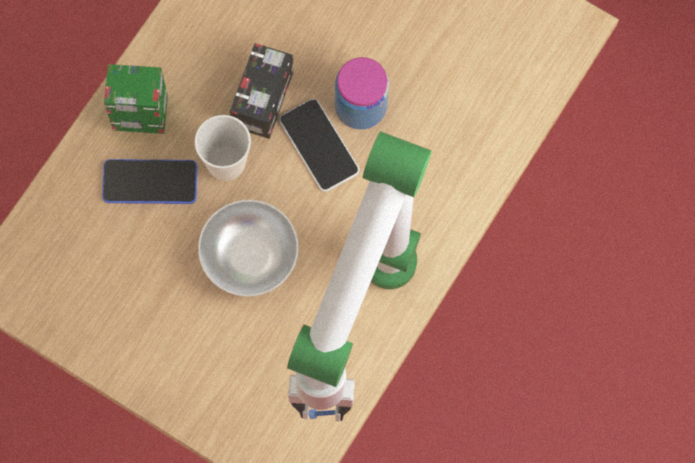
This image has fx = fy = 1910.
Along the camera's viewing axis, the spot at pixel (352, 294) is 8.3 feet out.
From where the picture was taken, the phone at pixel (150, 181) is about 10.1 feet away.
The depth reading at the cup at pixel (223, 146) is 10.2 feet.
